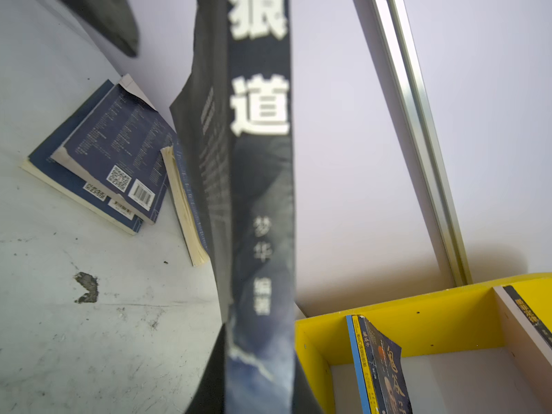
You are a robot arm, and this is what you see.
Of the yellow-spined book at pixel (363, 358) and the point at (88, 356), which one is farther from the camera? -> yellow-spined book at pixel (363, 358)
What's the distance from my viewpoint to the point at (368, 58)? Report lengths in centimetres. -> 36.6
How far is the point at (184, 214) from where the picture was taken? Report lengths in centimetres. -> 35.2
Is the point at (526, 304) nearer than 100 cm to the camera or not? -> yep
